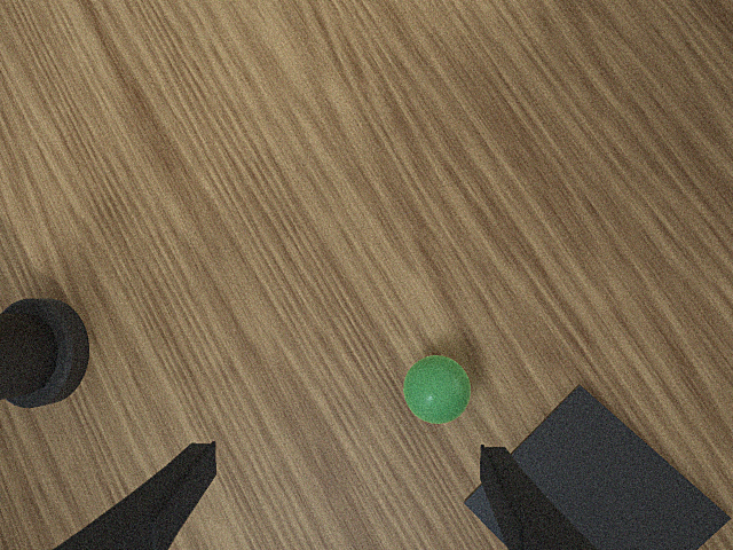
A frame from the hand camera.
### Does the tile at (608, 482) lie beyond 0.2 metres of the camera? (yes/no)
Yes

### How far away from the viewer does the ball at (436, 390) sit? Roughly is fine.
0.30 metres

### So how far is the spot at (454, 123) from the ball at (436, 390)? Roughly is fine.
0.18 metres

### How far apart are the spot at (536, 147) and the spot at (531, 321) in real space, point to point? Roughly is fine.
0.12 metres

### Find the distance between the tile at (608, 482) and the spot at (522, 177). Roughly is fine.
0.20 metres

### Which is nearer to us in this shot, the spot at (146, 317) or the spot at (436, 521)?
The spot at (436, 521)

